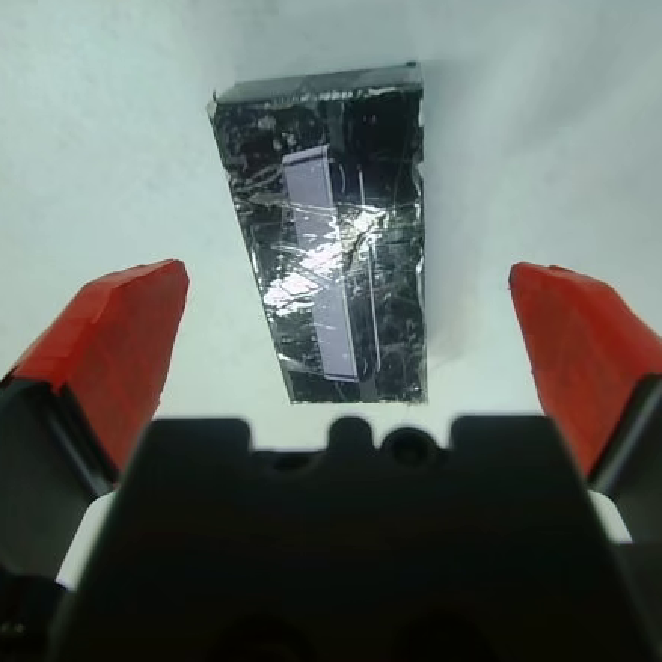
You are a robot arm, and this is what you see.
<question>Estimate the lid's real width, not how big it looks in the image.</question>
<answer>59 mm</answer>
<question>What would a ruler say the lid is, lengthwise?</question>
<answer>123 mm</answer>
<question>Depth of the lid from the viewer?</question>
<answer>154 mm</answer>
